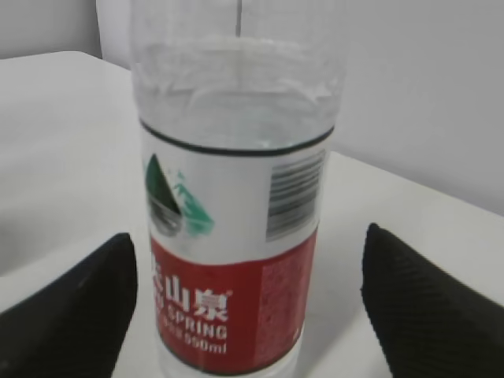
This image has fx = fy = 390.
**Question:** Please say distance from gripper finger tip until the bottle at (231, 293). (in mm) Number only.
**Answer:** 16

